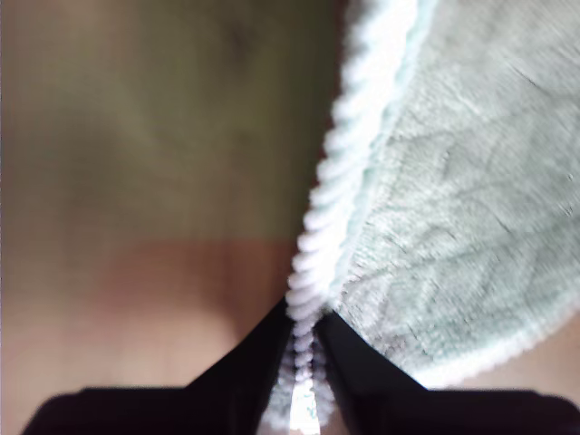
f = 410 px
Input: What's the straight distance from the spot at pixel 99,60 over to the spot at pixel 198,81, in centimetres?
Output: 2.6 centimeters.
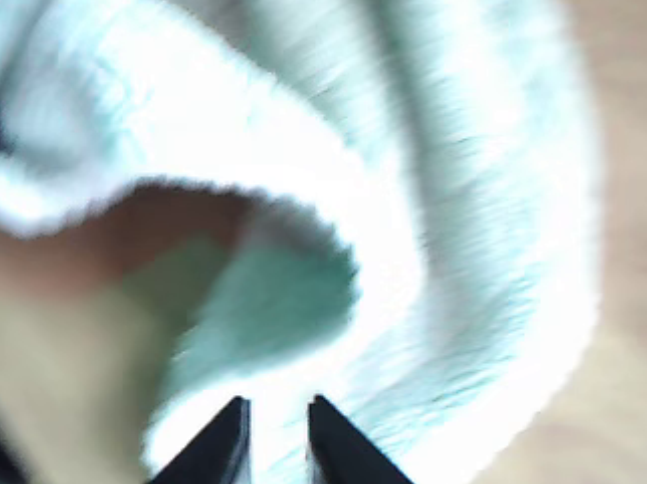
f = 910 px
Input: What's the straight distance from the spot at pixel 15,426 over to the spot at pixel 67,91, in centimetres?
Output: 8.6 centimeters.
